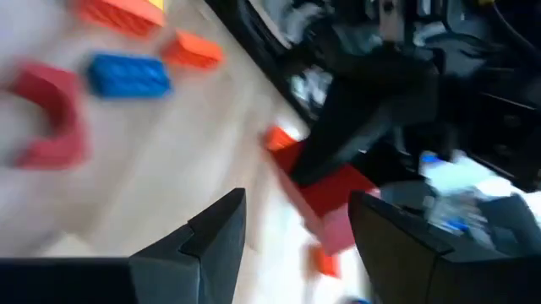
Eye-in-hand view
Prompt: Is the red plastic block at pixel 133,17 on the gripper's right or left side?
A) left
B) right
Response: A)

Prompt: Is the gripper going to be short of the red plastic block at pixel 133,17 even after moving 0.44 m in the direction it points?
A) Yes
B) No
Response: B)

